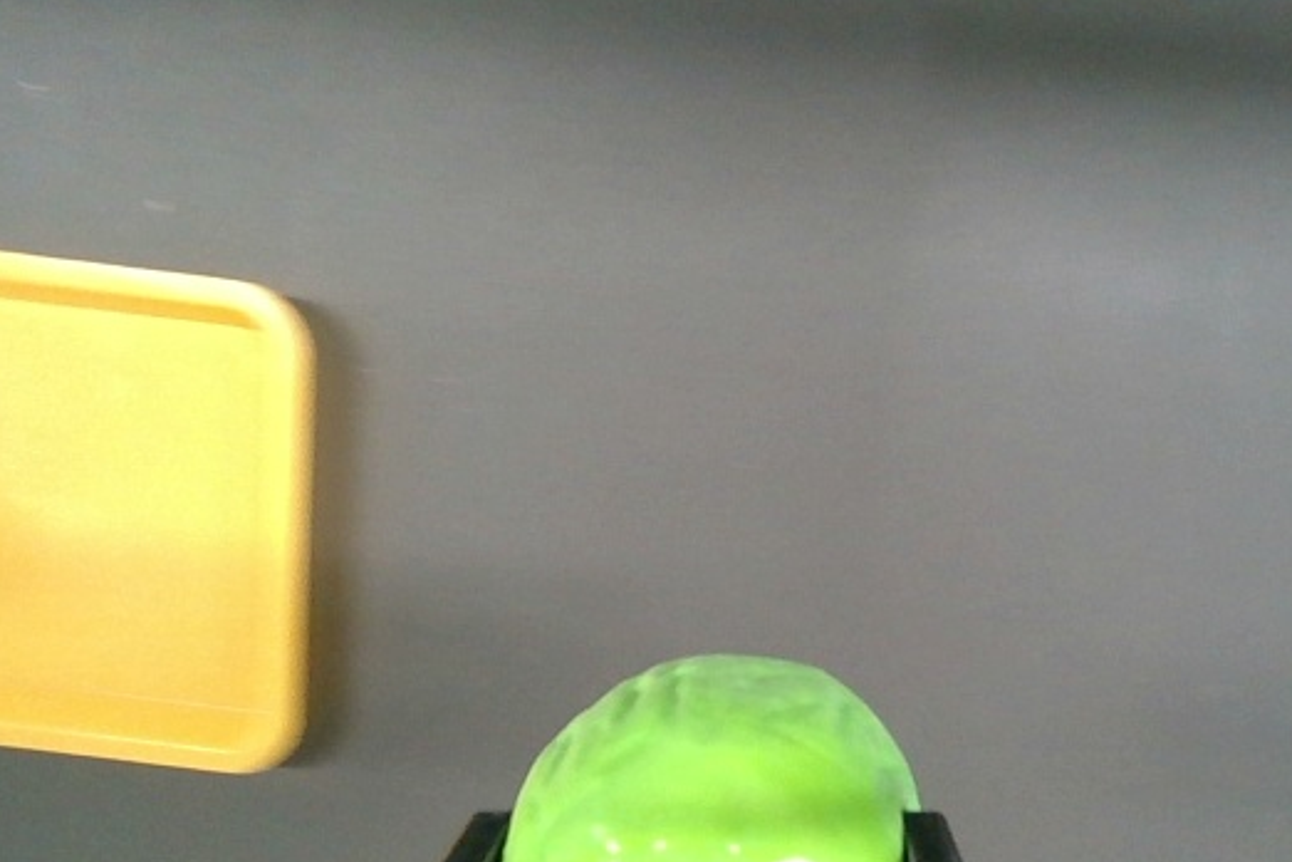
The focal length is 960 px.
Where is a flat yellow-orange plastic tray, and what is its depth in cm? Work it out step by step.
Position in the image: (263, 528)
Edge pixels: (125, 761), (136, 268)
Size in the image = sqrt((136 - 125)^2 + (761 - 268)^2) = 493 px
Physical size: about 26.8 cm
Depth = focal length * physical size / size in the image = 960 * 26.8 / 493 = 52.2 cm
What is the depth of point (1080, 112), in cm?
47.7
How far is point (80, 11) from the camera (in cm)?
47.7
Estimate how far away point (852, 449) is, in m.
0.509
